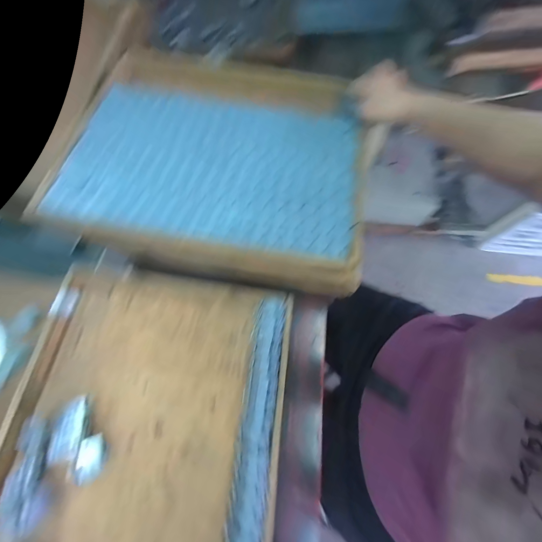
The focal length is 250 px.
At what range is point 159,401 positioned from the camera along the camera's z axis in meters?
0.412

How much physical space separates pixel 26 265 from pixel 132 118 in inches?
13.56

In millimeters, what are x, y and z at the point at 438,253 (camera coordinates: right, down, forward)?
(817, -86, 1213)

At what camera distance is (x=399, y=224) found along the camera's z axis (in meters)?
1.165

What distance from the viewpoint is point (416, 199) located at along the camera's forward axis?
1.096m

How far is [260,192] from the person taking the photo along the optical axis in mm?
394

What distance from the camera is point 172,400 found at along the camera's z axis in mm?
415

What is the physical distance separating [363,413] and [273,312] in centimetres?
20.0

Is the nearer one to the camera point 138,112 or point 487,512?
point 487,512

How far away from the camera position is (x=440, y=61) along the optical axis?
0.601 meters

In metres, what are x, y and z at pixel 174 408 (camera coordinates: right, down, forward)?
(-0.160, 0.228, 0.411)

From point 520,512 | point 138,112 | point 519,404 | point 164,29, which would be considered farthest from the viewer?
point 164,29

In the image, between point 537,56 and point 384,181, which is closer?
point 537,56

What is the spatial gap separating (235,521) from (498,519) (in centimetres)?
32.1

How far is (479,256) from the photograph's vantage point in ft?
3.881

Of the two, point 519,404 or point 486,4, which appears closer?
point 519,404

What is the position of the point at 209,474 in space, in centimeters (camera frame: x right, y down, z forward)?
(-9.6, 31.7, 38.6)

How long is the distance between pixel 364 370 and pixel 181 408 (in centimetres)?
33.1

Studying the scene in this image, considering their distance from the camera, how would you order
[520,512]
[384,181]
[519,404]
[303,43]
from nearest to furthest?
[520,512] < [519,404] < [303,43] < [384,181]

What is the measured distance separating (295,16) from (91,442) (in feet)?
4.193

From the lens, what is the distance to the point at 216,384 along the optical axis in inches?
16.99

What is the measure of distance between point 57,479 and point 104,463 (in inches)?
2.15

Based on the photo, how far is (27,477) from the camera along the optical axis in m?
0.337
